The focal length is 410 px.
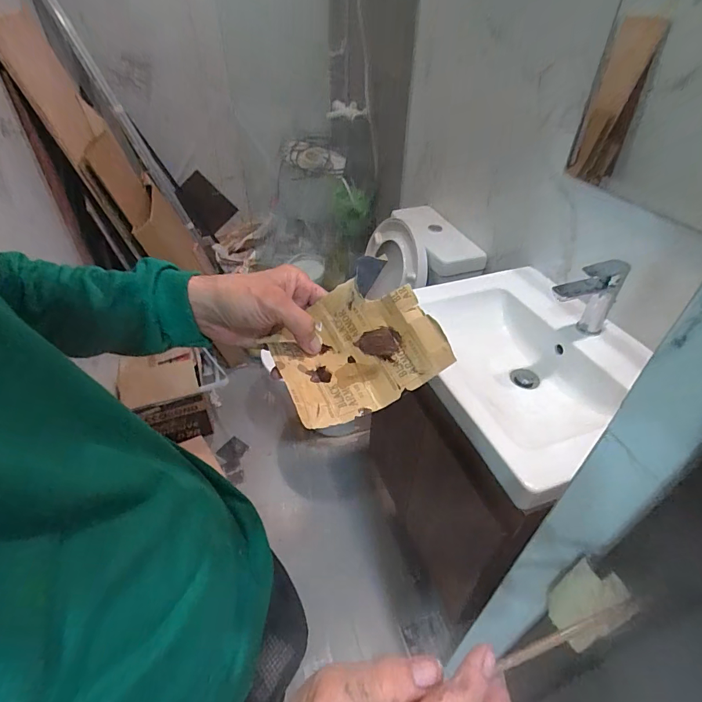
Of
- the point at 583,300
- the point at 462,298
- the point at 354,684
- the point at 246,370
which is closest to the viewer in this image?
the point at 354,684

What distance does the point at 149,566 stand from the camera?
11.19 inches

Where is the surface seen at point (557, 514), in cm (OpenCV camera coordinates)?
(18.5, 14.7, 36.7)

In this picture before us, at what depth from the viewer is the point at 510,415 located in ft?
2.639

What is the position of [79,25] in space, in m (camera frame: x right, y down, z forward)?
(-1.042, -1.249, 1.571)

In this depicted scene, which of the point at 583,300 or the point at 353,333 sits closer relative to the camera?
the point at 353,333

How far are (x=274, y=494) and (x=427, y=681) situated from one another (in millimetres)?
1385

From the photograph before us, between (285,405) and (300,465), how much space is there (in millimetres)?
277

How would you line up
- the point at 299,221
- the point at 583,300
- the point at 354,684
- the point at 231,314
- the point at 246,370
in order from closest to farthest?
the point at 354,684 < the point at 231,314 < the point at 583,300 < the point at 246,370 < the point at 299,221

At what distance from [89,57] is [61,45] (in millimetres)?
92

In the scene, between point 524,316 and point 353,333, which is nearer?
point 353,333

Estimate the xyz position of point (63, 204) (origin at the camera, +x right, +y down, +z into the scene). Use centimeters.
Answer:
(-84.5, -43.1, 120.5)

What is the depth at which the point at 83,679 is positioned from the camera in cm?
24.5

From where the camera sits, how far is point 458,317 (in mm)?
944

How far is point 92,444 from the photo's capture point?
0.284 meters

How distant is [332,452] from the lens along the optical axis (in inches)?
62.36

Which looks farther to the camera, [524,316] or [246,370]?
[246,370]

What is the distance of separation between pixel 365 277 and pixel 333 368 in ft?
0.273

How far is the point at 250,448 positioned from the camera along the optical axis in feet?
5.240

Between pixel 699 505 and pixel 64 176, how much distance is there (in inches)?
62.05

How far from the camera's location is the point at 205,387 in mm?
1475

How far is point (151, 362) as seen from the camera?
1.558 meters

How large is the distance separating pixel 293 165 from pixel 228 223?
552 millimetres
